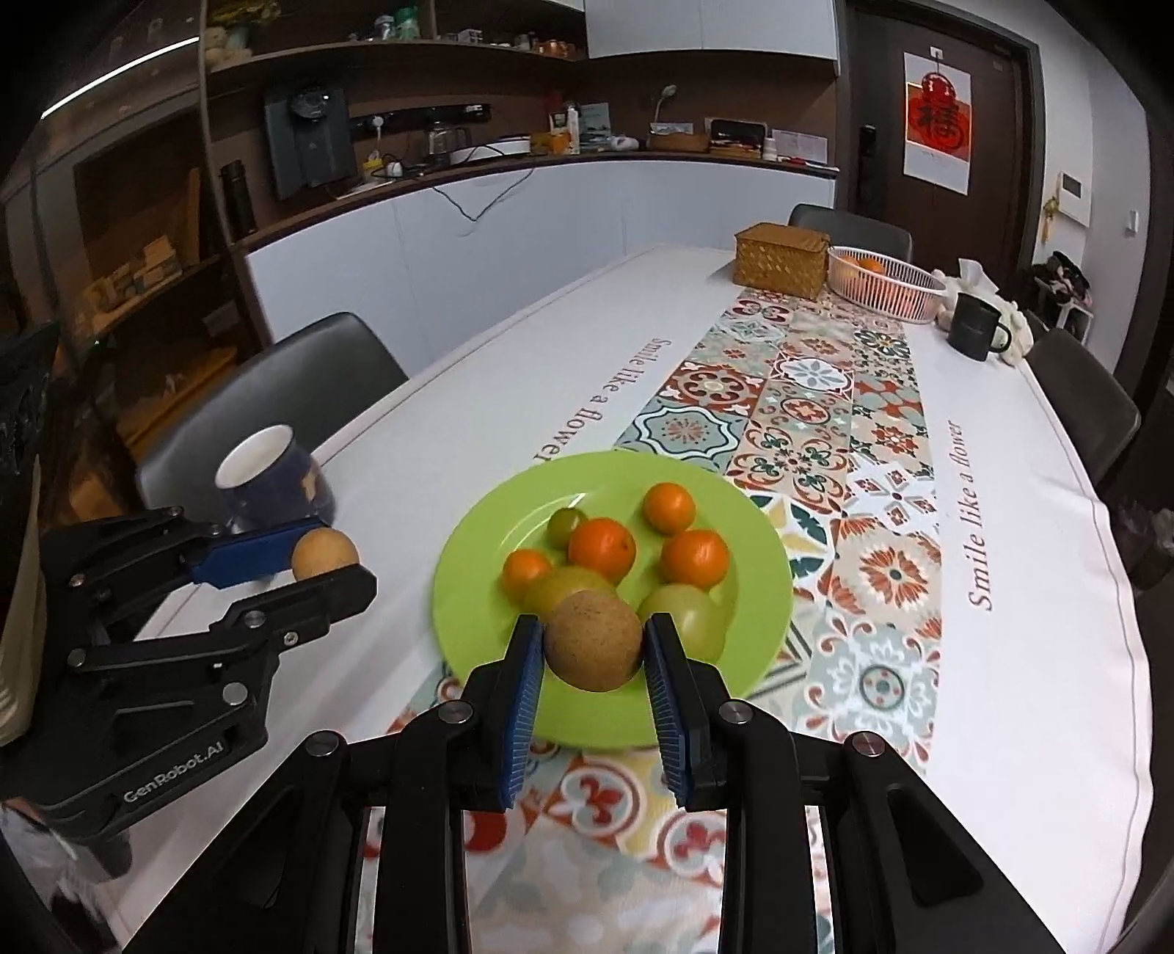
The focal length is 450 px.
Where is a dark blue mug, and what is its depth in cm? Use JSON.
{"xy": [271, 481], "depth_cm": 27.0}
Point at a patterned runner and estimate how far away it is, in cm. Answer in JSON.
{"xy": [797, 398], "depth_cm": 43.0}
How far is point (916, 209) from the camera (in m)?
1.325
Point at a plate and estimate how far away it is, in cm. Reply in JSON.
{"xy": [475, 617], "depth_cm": 25.7}
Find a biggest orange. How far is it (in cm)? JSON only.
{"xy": [601, 544], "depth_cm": 25.7}
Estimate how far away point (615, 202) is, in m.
1.563
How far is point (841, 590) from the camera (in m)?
0.265
